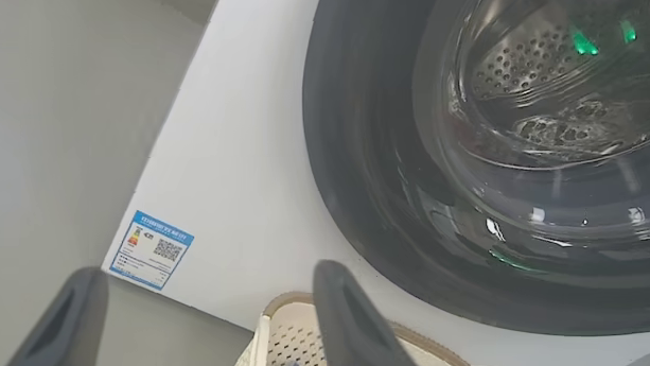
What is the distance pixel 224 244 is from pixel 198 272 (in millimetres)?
53

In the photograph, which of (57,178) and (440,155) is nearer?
(440,155)

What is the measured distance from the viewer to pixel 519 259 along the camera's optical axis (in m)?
0.491

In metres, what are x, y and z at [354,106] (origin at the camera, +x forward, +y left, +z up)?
(0.390, -0.019, 0.054)

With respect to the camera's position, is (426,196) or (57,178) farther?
(57,178)

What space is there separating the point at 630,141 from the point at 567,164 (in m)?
0.054

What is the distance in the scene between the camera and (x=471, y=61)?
44.7cm

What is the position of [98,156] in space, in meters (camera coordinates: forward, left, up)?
(0.681, 0.313, 0.035)

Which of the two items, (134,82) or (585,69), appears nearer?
(585,69)

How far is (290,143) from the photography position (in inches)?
17.50

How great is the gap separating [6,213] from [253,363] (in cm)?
34.2

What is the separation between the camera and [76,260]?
55.8 cm

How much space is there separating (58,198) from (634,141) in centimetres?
60.7

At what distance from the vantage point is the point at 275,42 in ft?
1.280

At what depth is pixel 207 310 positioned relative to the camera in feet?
1.917

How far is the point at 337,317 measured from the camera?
0.089 metres

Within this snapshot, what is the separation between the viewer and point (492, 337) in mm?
613

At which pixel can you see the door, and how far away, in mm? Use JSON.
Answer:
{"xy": [362, 137], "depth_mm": 408}
